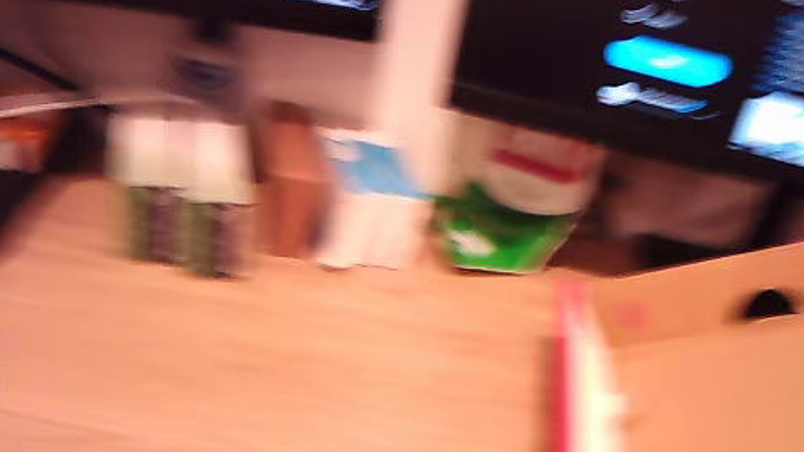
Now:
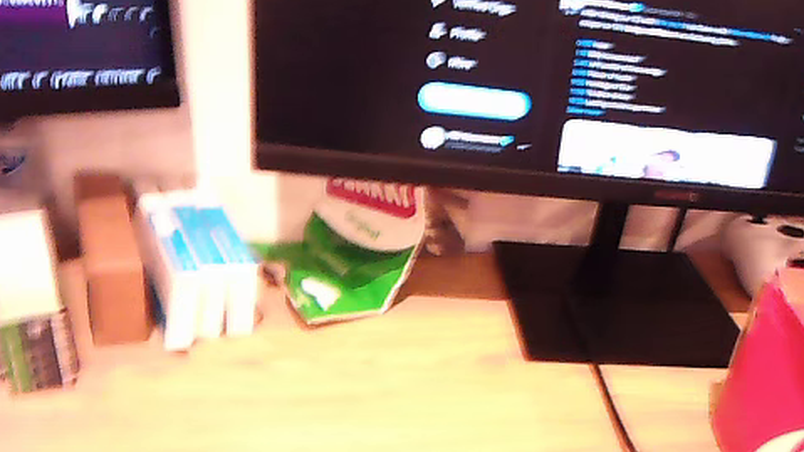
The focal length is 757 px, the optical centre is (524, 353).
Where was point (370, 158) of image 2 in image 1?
[549, 110]
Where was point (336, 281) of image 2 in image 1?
[489, 237]
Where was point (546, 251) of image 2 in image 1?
[697, 249]
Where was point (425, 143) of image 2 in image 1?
[608, 100]
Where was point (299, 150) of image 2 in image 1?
[488, 90]
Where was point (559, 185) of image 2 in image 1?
[733, 164]
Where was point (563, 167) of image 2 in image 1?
[738, 146]
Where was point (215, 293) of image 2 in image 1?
[380, 220]
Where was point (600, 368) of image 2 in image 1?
hidden
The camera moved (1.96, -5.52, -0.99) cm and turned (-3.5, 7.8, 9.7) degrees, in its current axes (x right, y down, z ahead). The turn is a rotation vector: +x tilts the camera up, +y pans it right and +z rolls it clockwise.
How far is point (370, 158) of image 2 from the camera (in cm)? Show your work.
Same point in image 1: (549, 110)
Lens distortion: small
Corrected for the turn = (549, 110) rotated by (3.5, -7.8, -9.7) degrees = (399, 64)
Shift in y = 64 - 158 = -94 px
Pixels from centre = 64 - 353 = -289 px
Depth = (focal length * move down - pixels from centre * move ahead) / shift = (757 * (-5.52) - (-289) * (-0.99)) / (-94) = (-4178.64 - 286.11) / (-94) = -4464.75 / (-94) = 47.5 cm
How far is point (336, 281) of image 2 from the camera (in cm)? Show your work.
Same point in image 1: (489, 237)
Lens distortion: small
Corrected for the turn = (489, 237) rotated by (3.5, -7.8, -9.7) degrees = (360, 204)
Shift in y = 204 - 281 = -77 px
Pixels from centre = 204 - 353 = -149 px
Depth = (focal length * move down - pixels from centre * move ahead) / shift = (757 * (-5.52) - (-149) * (-0.99)) / (-77) = (-4178.64 - 147.51) / (-77) = -4326.15 / (-77) = 56.2 cm
